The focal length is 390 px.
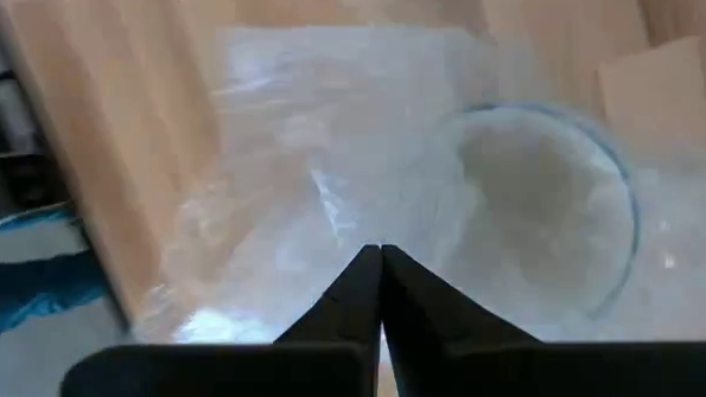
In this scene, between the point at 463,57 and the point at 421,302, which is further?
the point at 463,57

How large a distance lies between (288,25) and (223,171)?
0.338 feet

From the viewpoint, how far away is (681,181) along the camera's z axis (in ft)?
0.659

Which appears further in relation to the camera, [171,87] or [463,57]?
[171,87]

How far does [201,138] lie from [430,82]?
153 mm

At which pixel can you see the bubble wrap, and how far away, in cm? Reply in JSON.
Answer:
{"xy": [355, 215], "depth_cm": 24.6}

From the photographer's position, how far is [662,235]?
0.684ft

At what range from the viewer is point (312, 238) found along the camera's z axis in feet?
0.841

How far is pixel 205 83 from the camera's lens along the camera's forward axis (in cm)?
24.9

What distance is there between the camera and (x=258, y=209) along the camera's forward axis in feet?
0.855

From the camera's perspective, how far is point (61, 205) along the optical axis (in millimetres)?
283

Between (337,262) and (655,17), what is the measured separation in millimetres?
216

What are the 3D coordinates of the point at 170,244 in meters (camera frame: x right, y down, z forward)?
(-0.136, 0.034, 0.284)

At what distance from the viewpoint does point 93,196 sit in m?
0.290

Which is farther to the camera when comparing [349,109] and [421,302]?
[349,109]

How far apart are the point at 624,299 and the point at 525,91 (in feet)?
0.432

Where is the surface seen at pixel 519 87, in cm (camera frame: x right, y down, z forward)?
(9.0, -6.0, 20.8)

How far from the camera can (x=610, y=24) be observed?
19.3cm
